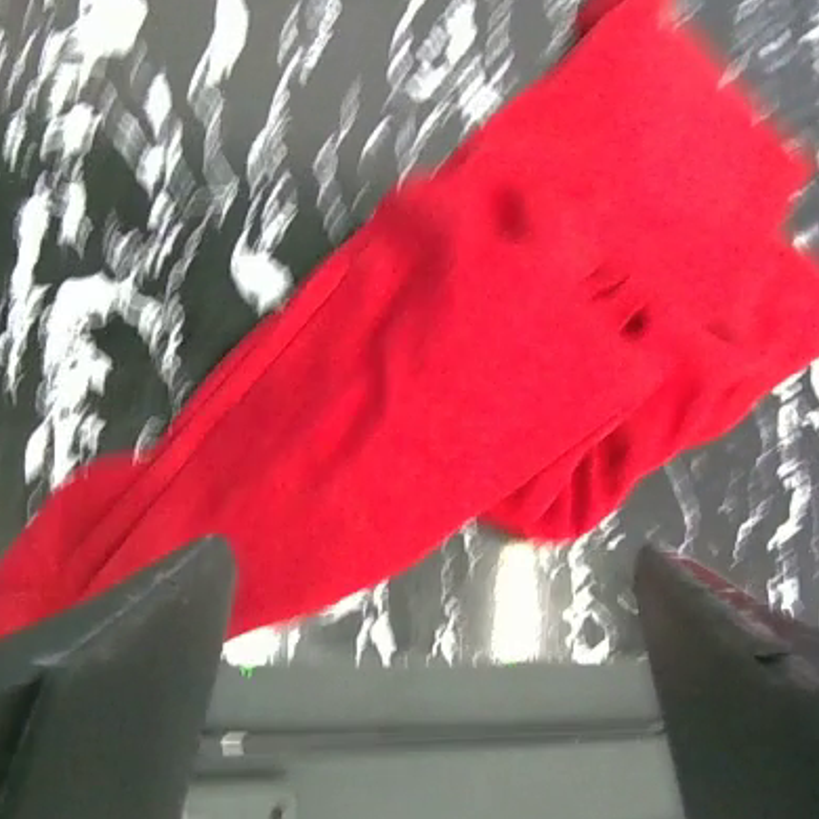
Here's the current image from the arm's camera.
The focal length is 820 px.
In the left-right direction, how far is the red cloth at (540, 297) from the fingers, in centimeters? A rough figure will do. right by 4
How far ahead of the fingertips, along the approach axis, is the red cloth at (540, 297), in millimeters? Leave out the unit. 218
